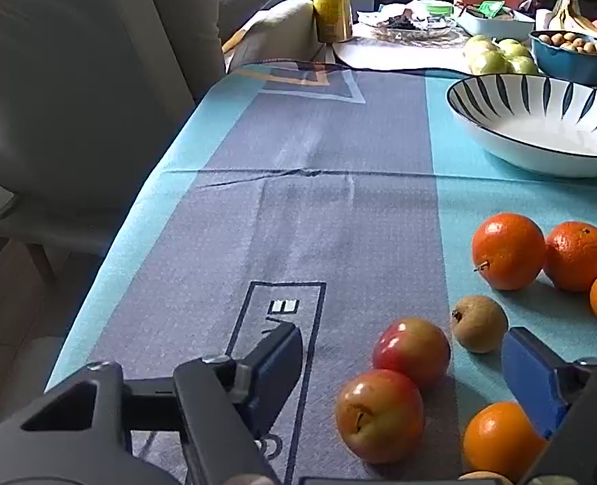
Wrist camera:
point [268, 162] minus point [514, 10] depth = -838 mm.
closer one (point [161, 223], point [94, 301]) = Point [94, 301].
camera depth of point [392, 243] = 294 mm.
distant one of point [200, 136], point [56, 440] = Point [200, 136].
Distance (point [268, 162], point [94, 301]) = 172 mm.
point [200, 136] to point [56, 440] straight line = 381 mm.
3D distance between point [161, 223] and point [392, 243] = 144 mm.
